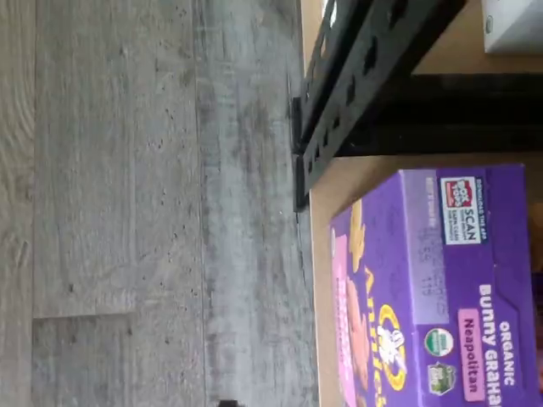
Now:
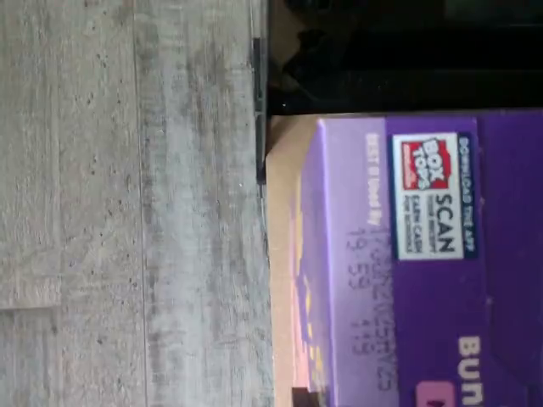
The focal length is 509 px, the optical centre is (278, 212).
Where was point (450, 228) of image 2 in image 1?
[473, 227]
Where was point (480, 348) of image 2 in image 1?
[491, 291]
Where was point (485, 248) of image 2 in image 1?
[492, 237]
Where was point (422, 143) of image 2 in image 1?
[456, 182]
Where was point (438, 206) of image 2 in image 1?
[466, 215]
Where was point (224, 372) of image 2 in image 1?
[268, 367]
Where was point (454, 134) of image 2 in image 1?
[473, 177]
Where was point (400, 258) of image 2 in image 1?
[447, 243]
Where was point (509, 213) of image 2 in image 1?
[503, 219]
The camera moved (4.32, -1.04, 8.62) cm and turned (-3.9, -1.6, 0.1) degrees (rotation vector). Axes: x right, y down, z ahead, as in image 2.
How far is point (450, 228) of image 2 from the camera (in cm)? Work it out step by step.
Match in image 1: (473, 227)
Lens distortion: small
With the camera's turn undone = (473, 227) rotated by (3.9, 1.6, -0.1) degrees = (490, 192)
Parallax in x = 490 − 450 = 40 px
Pixels from centre = 490 − 278 = 212 px
Depth = (focal length × move right − pixels from centre × move ahead) ÷ parallax = (509 × 4.32 − 212 × 8.62) ÷ 40 = (2198.88 − 1827.44) ÷ 40 = 371.44 ÷ 40 = 9.3 cm
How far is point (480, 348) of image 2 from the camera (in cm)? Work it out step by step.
Match in image 1: (491, 291)
Lens distortion: small
With the camera's turn undone = (491, 291) rotated by (3.9, 1.6, -0.1) degrees = (506, 256)
Parallax in y = 256 − 348 = -92 px
Pixels from centre = 256 − 212 = 44 px
Depth = (focal length × move down − pixels from centre × move ahead) ÷ parallax = (509 × (-1.04) − 44 × 8.62) ÷ (-92) = (-529.36 − 379.28) ÷ (-92) = -908.64 ÷ (-92) = 9.9 cm
